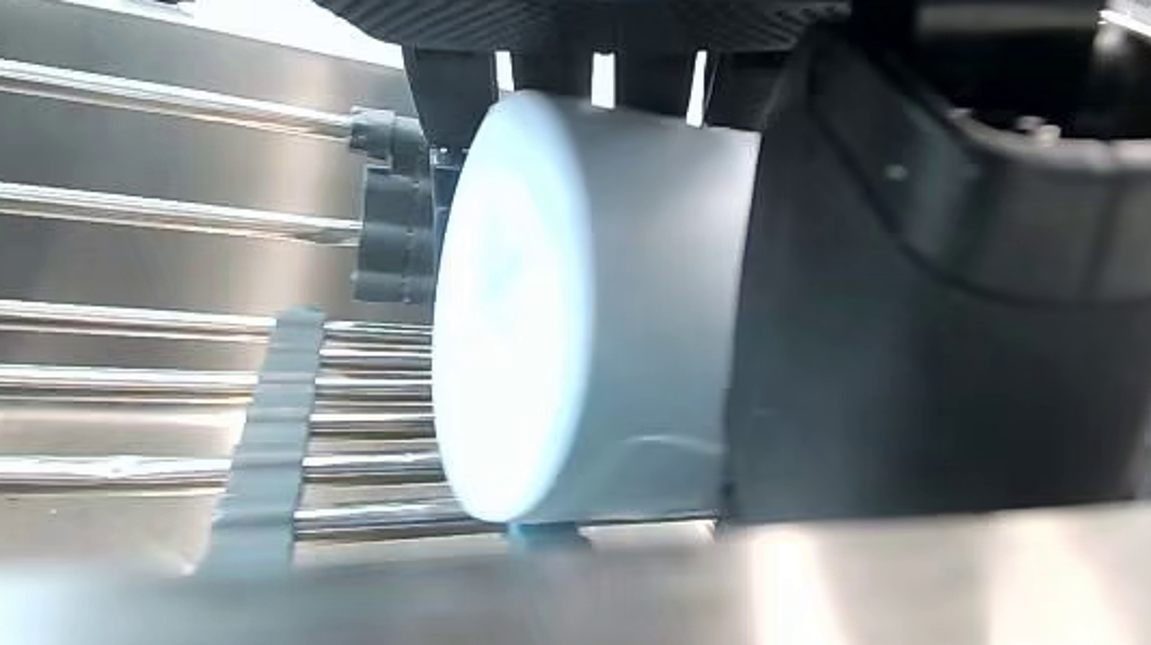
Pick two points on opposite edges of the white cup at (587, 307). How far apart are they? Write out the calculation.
True span ~ 5.7 cm
Opposite edges: (563, 524), (609, 110)
Span in pixels = sqrt((609 - 563)**2 + (524 - 110)**2) = 417 px
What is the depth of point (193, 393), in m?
0.216
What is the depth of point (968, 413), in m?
0.050
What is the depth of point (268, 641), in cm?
3.9
